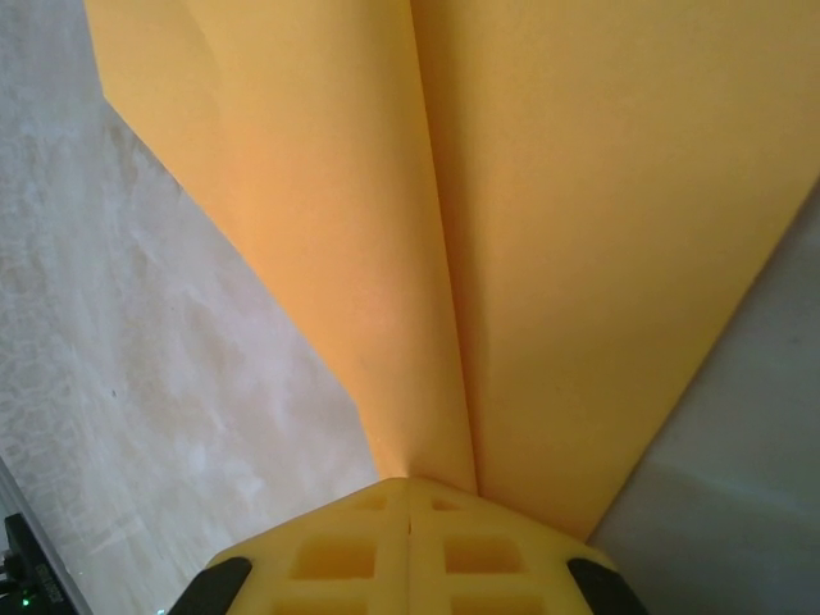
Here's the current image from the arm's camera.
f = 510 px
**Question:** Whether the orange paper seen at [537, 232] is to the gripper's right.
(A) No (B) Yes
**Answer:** B

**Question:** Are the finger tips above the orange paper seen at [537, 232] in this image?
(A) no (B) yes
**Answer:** A

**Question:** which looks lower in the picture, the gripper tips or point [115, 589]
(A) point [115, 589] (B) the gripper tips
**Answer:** A

